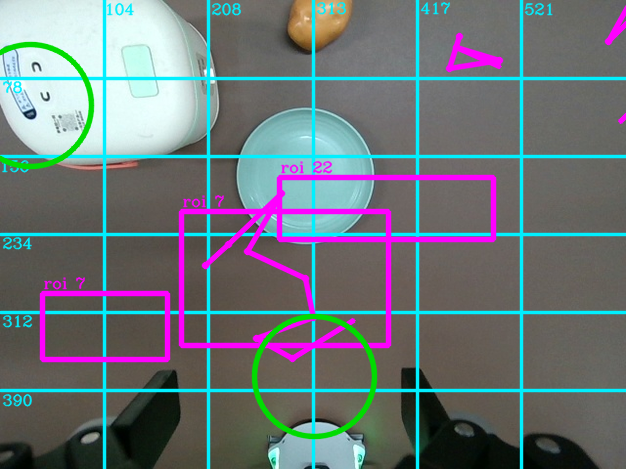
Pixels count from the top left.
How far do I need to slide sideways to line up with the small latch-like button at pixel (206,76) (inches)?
left 4.7
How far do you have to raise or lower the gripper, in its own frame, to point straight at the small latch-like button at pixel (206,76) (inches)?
up 7.8
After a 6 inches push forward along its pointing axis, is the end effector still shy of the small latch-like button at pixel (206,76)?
yes
